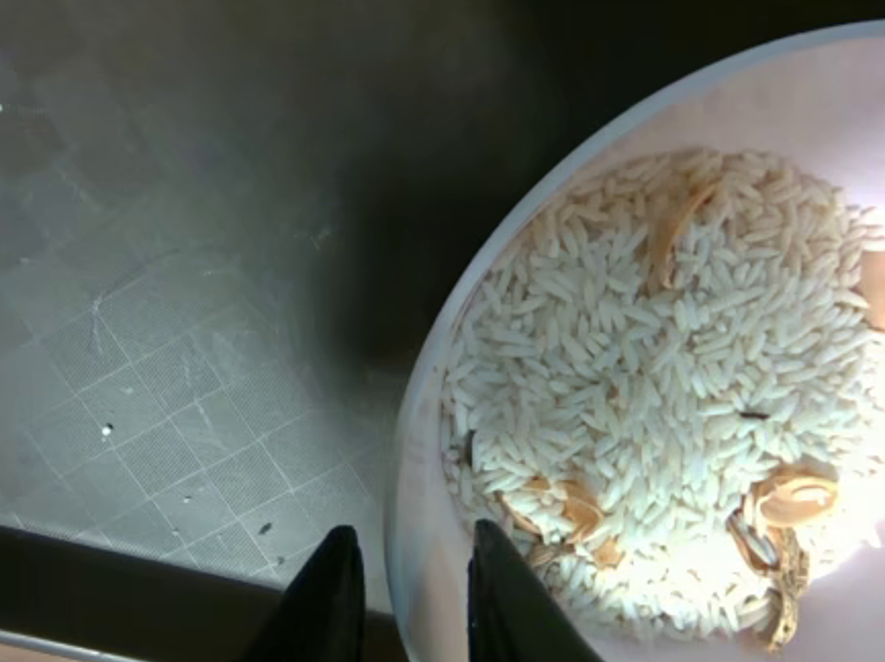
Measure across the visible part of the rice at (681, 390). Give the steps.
True size ≈ 8.8 cm
Opposite edges: (658, 636), (704, 147)
Size in the image = sqrt((704 - 658)^2 + (636 - 147)^2) = 491 px
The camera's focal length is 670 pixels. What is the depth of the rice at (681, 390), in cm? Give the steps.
Depth = focal length * true size / size in the image = 670 * 8.8 / 491 = 12.0 cm
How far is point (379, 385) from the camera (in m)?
0.13
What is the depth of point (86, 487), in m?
0.13
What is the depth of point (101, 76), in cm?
11.2
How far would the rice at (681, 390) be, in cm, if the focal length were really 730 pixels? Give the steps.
Depth = focal length * true size / size in the image = 730 * 8.8 / 491 = 13.1 cm
